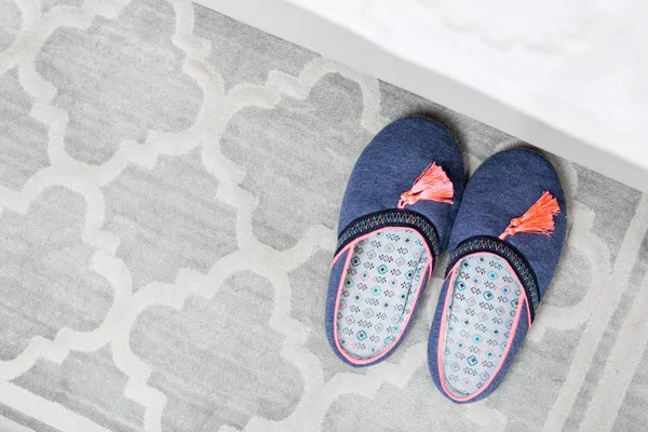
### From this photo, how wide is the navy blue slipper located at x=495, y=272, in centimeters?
about 10.0 centimeters

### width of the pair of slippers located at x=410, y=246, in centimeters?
about 21.8 centimeters

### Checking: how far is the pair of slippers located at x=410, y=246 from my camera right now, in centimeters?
about 97.0 centimeters

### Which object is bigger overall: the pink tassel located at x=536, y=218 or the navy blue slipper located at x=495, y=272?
the navy blue slipper

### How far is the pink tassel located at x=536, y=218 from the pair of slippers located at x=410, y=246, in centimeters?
about 12.7 centimeters

